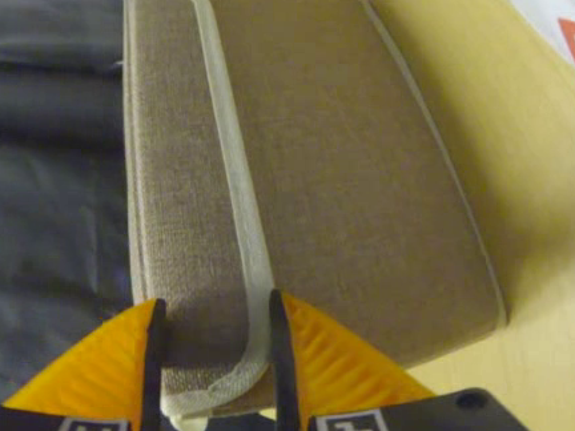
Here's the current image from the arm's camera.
**Question:** does pixel (149, 49) exceed 10 centimetres in distance from the camera
**Answer:** Yes

**Question:** If I'm looking through this camera, how far away is pixel (57, 284)? Reply in plain English.
**Answer:** Seen from the camera, pixel (57, 284) lies at a depth of 76.6 centimetres.

**Question:** Check: pixel (206, 222) nearer than 41 centimetres to camera?
**Answer:** Yes

**Question:** Distance, pixel (149, 49) to pixel (250, 220)? Reply in plain English.
**Answer:** In the real scene, pixel (149, 49) and pixel (250, 220) are separated by 11.3 centimetres, point to point.

**Question:** Estimate depth: pixel (473, 250). Reply in plain English.
**Answer:** Relative to the camera, pixel (473, 250) sits at a depth of 22.2 centimetres.

**Question:** How far off is pixel (473, 250) from pixel (57, 284)? Reply in plain English.
**Answer:** A straight line from pixel (57, 284) to pixel (473, 250) would be 77.8 centimetres long.

**Question:** Which is closer to where the photo was taken from, pixel (381, 41) or pixel (429, 244)? Reply in plain English.
**Answer:** Between pixel (429, 244) and pixel (381, 41), the nearer to the camera turns out to be pixel (429, 244).

